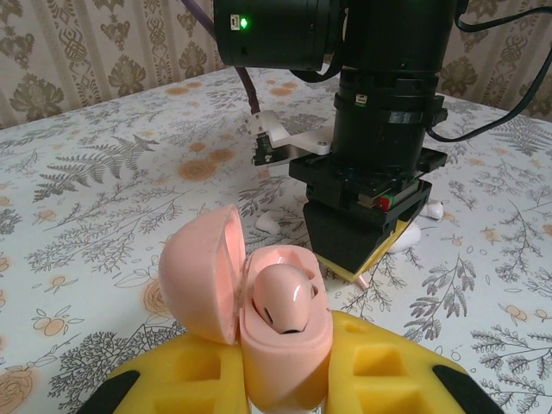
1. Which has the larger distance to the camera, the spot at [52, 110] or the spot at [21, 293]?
The spot at [52, 110] is further away.
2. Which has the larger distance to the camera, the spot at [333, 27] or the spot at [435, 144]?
The spot at [435, 144] is further away.
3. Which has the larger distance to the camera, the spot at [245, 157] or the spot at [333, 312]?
The spot at [245, 157] is further away.
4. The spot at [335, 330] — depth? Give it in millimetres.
I'd estimate 75 mm.
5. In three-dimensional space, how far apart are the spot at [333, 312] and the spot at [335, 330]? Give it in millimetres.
8 mm or so.
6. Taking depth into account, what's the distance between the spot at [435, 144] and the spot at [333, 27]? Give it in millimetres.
342 mm or so.
